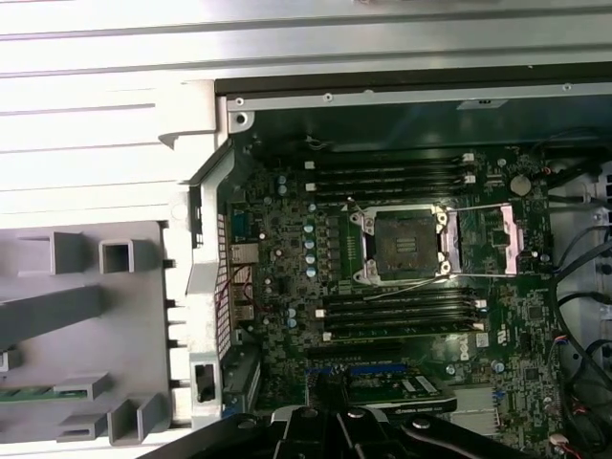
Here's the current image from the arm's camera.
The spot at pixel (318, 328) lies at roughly 35.7 centimetres from the camera.
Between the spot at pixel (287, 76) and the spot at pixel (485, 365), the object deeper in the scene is the spot at pixel (485, 365).
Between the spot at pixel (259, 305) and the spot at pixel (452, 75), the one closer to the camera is the spot at pixel (452, 75).
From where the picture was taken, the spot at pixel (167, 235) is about 37.9 centimetres away.
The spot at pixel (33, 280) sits 36.9 centimetres from the camera.
